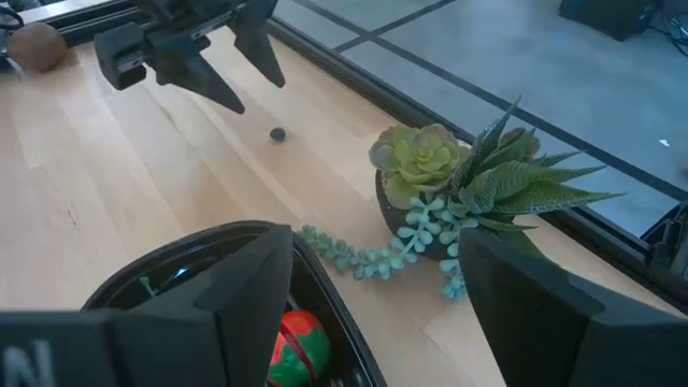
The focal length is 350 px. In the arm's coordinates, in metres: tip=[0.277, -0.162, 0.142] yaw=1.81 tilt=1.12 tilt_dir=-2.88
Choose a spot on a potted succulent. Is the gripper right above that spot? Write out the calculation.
Potted succulent: at (455, 187)
Spot straight below the gripper: (372, 363)
Gap right in the picture ≈ 0.056 m
Gap up in the picture ≈ 0.090 m
Picture right, in the arm's axes = (cos(yaw), sin(yaw)) = (cos(1.81), sin(1.81)) = (-0.237, 0.972)
Picture up, in the arm's axes = (-sin(yaw), cos(yaw)) = (-0.972, -0.237)
Move = gap right × picture right + gap up × picture up = 0.056 × (-0.237, 0.972) + 0.090 × (-0.972, -0.237) = (-0.101, 0.033) m
Target = tip + move = (0.277, -0.162) + (-0.101, 0.033) = (0.176, -0.129) m
Length of the move = √((-0.101)² + 0.033²) = 0.106 m
Lined up (within 0.02 m)? 0.106 ≥ 0.02, so no
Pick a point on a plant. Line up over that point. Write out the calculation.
Plant: at (414, 154)
Spot straight below the gripper: (372, 363)
Gap right in the picture ≈ 0.035 m
Gap up in the picture ≈ 0.123 m
Picture right, in the arm's axes = (cos(yaw), sin(yaw)) = (cos(1.81), sin(1.81)) = (-0.237, 0.972)
Picture up, in the arm's axes = (-sin(yaw), cos(yaw)) = (-0.972, -0.237)
Move = gap right × picture right + gap up × picture up = 0.035 × (-0.237, 0.972) + 0.123 × (-0.972, -0.237) = (-0.128, 0.005) m
Target = tip + move = (0.277, -0.162) + (-0.128, 0.005) = (0.149, -0.157) m
Length of the move = √((-0.128)² + 0.005²) = 0.128 m
Lined up before moving (within 0.02 m)? 0.128 ≥ 0.02, so no
